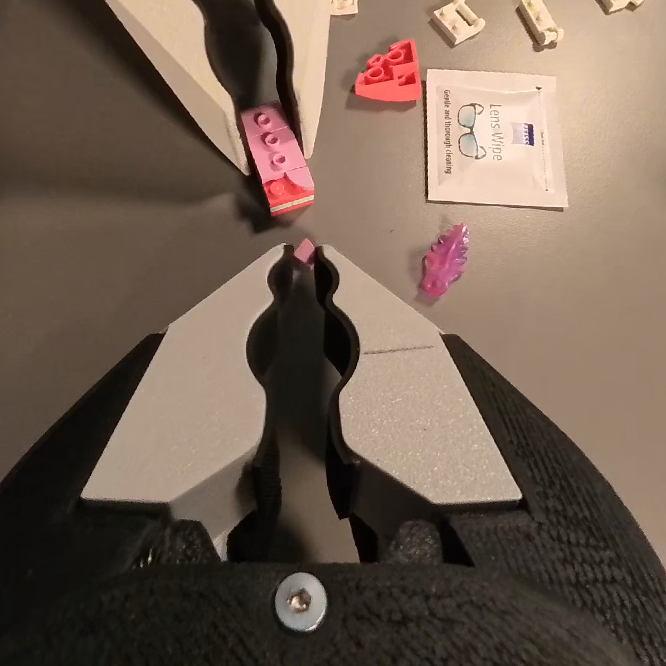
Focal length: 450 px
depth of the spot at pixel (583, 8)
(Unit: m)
0.182 metres

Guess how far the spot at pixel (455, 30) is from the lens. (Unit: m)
0.171 metres

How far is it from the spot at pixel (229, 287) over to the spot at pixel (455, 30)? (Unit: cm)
14.6 centimetres

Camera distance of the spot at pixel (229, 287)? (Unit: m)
0.110 metres

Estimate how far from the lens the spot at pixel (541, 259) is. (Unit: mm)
160 millimetres

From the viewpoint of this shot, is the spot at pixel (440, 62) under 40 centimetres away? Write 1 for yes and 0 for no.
1

